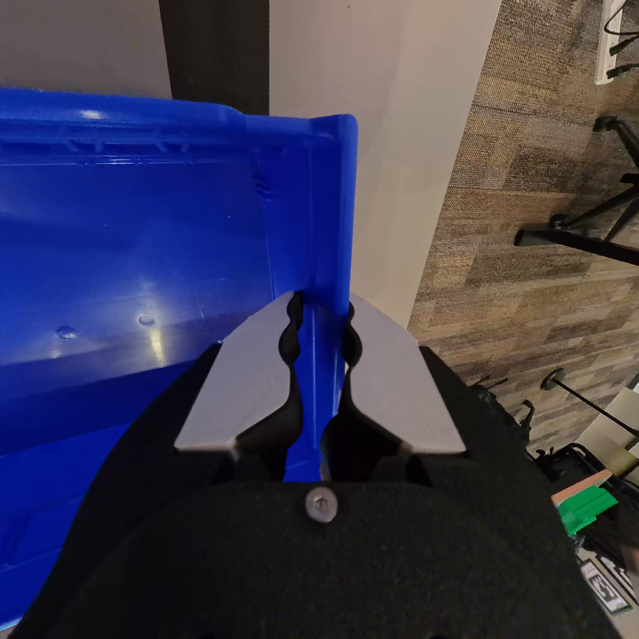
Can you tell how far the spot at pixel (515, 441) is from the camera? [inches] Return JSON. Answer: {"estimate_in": 2.5}
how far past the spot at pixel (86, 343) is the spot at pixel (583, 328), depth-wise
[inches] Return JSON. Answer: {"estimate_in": 73.4}
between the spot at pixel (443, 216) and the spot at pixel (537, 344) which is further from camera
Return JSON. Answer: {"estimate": "spot at pixel (537, 344)"}
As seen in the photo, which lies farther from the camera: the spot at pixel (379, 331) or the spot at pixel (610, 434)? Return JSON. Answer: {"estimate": "spot at pixel (610, 434)"}
